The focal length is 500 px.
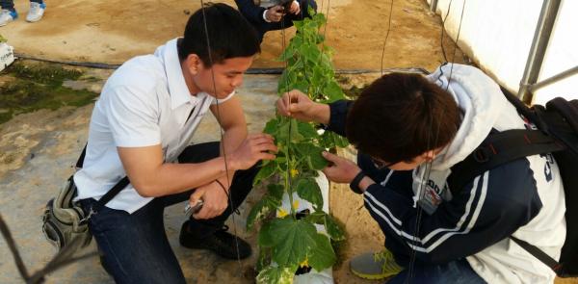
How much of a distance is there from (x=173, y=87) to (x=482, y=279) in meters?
1.27

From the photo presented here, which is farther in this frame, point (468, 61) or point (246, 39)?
point (468, 61)

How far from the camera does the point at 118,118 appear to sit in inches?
65.8

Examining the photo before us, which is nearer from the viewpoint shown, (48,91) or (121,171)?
(121,171)

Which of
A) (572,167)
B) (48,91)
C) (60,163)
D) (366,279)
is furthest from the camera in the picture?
(48,91)

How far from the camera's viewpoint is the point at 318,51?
8.98 feet

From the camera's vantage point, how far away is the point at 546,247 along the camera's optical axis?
1610mm

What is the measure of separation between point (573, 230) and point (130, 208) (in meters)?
1.52

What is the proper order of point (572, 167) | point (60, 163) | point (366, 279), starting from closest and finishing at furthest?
1. point (572, 167)
2. point (366, 279)
3. point (60, 163)

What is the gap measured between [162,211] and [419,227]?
1.03 m

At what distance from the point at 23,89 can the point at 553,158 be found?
3.71 metres

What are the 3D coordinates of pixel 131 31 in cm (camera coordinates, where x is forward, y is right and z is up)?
(518, -163, 115)

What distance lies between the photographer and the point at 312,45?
2797 mm

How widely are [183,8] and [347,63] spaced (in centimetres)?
235

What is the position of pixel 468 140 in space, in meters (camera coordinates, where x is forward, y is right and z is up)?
(1.42, 0.51, 0.01)

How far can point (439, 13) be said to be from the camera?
222 inches

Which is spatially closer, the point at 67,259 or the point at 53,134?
the point at 67,259

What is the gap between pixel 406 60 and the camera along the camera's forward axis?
4582mm

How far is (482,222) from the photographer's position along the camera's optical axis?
58.9 inches

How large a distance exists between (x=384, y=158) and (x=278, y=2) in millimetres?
2616

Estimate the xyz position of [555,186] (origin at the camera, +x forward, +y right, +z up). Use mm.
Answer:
(1551, 824, -137)

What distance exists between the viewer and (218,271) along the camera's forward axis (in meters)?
2.28

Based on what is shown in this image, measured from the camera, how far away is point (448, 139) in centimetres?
143
